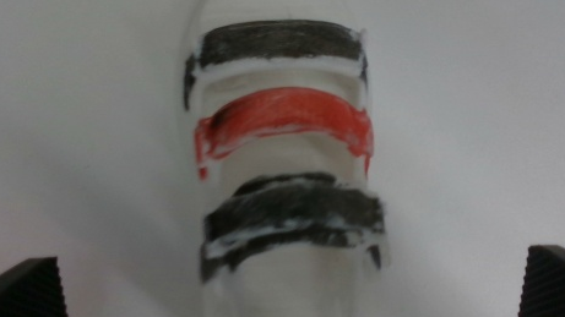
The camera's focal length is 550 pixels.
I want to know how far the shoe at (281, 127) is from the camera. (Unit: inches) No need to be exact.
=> It's roughly 5 in from the lens.
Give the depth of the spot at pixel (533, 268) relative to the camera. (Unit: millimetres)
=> It's roughly 115 mm from the lens.
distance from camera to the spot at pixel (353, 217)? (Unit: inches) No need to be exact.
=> It's 5 in away.
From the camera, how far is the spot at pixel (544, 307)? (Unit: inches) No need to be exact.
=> Roughly 4 in.
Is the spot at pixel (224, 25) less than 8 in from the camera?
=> yes
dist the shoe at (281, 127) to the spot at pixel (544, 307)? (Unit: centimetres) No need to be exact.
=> 7 cm
